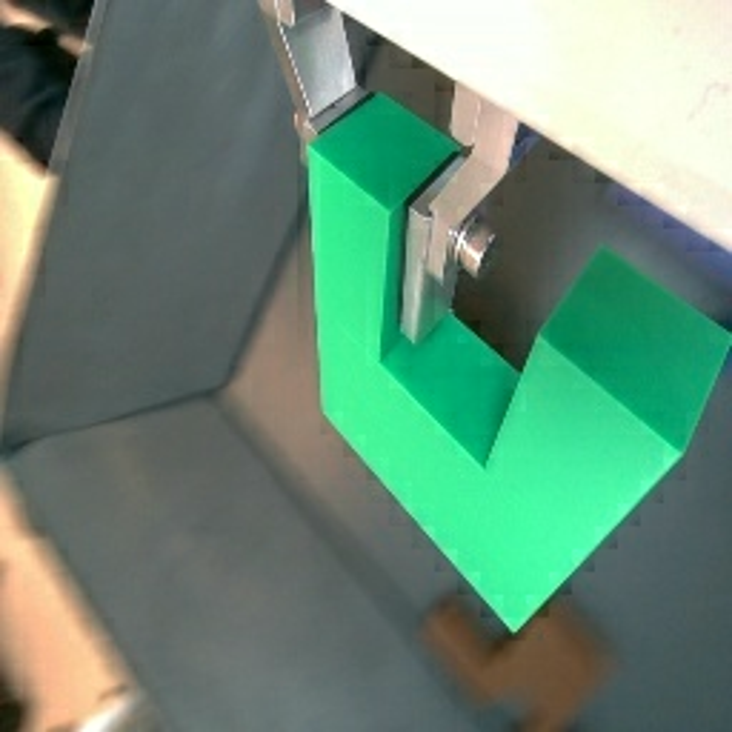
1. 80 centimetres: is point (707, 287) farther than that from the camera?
no
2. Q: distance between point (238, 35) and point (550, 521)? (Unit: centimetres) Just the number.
40.6
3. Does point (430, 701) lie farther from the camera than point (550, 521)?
yes
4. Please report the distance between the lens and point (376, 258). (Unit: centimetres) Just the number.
12.4
